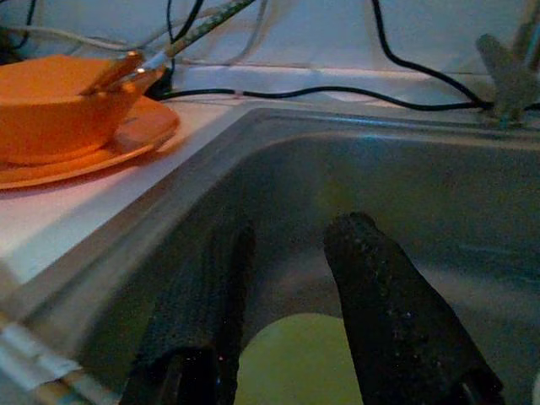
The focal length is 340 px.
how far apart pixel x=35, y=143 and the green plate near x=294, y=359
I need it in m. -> 0.273
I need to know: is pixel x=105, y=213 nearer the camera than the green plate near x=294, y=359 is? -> yes
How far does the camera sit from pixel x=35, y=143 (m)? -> 0.244
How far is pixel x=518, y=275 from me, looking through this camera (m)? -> 0.362
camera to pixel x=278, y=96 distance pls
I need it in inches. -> 17.4
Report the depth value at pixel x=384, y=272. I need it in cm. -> 7.0
